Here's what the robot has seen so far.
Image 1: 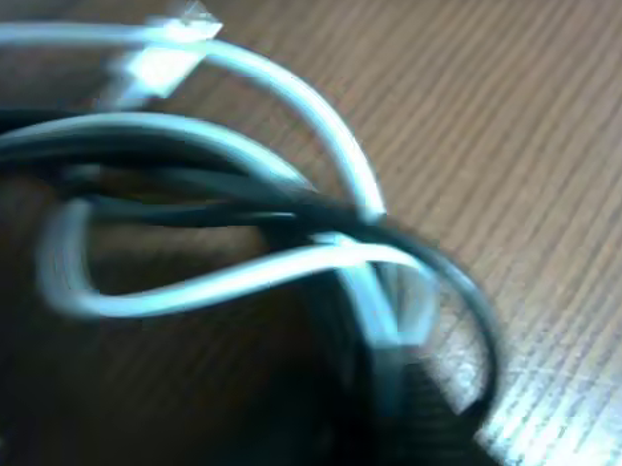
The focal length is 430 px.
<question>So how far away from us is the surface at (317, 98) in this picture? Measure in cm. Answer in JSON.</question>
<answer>{"answer_cm": 11.3}</answer>
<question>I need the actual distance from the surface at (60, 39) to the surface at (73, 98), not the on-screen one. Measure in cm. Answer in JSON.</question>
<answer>{"answer_cm": 1.6}</answer>
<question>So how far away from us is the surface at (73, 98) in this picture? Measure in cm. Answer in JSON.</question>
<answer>{"answer_cm": 10.9}</answer>
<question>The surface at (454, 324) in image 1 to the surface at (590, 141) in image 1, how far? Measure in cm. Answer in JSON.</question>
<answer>{"answer_cm": 6.8}</answer>
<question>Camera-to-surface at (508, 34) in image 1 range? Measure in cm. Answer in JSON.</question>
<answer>{"answer_cm": 12.0}</answer>
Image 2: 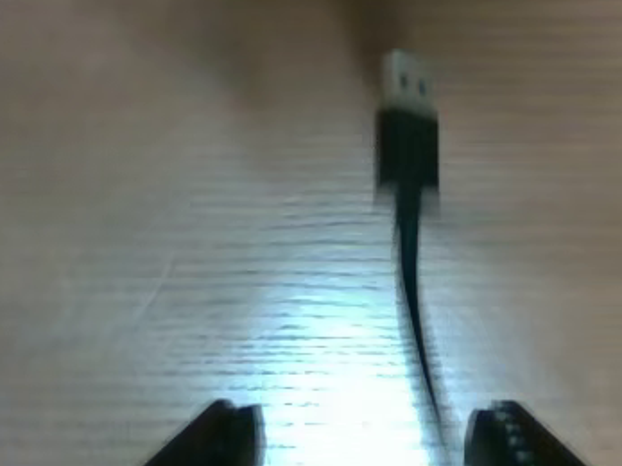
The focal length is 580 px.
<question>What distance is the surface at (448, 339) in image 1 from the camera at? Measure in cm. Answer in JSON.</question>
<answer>{"answer_cm": 10.4}</answer>
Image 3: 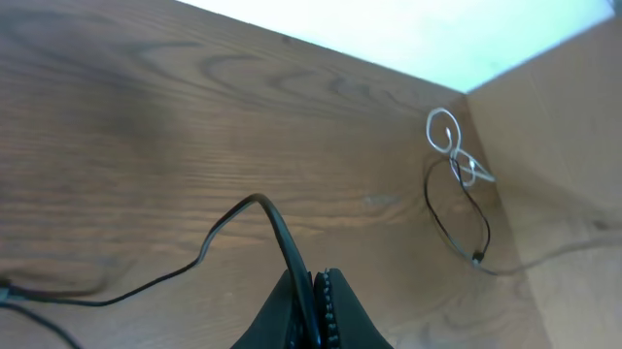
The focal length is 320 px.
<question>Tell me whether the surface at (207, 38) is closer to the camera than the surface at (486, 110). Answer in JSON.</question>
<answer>{"answer": true}</answer>
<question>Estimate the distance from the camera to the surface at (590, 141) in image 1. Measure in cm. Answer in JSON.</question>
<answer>{"answer_cm": 11.6}</answer>
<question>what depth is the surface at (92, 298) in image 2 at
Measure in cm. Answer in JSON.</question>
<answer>{"answer_cm": 17.8}</answer>
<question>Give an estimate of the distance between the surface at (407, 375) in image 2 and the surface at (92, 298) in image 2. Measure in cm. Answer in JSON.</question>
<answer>{"answer_cm": 9.9}</answer>
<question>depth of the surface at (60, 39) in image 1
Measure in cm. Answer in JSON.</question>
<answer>{"answer_cm": 11.1}</answer>
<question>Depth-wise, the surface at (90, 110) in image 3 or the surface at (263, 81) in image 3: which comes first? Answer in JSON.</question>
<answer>{"answer": "surface at (90, 110) in image 3"}</answer>
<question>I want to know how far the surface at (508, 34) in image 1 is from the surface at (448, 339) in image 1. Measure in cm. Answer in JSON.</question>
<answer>{"answer_cm": 9.0}</answer>
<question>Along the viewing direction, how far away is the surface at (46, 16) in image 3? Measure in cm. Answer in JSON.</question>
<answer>{"answer_cm": 33.8}</answer>
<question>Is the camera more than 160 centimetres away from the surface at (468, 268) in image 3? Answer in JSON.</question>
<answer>{"answer": false}</answer>
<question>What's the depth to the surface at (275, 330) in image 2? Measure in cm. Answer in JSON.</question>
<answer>{"answer_cm": 18.1}</answer>
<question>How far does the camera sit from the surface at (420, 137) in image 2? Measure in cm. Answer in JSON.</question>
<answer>{"answer_cm": 16.4}</answer>
